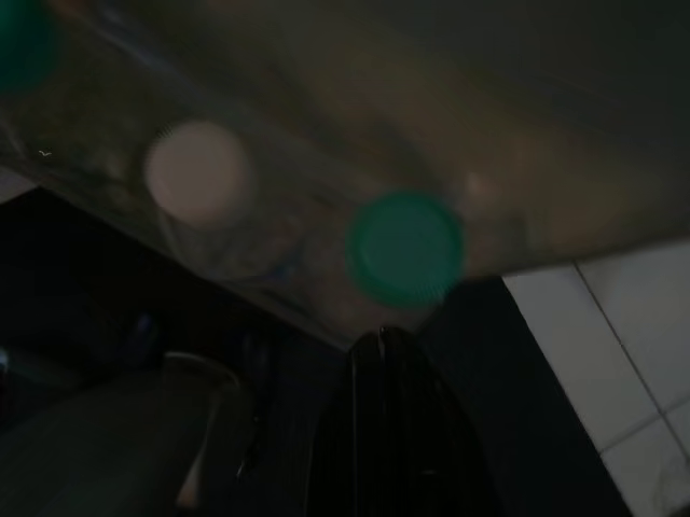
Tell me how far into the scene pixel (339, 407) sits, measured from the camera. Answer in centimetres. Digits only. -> 8.3
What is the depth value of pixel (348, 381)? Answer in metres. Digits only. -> 0.087
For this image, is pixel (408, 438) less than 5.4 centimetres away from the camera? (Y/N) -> N
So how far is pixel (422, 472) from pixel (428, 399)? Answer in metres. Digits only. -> 0.016
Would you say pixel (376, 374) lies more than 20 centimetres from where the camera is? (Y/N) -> N
